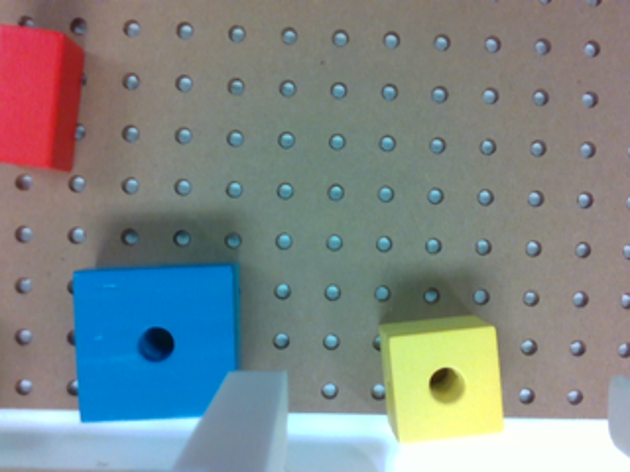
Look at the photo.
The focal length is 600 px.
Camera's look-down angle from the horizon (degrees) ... 87 deg
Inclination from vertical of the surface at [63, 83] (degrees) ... 2 deg
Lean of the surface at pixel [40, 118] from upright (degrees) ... 88 deg
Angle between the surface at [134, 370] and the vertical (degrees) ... 89 deg
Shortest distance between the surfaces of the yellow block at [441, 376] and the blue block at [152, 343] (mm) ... 65 millimetres
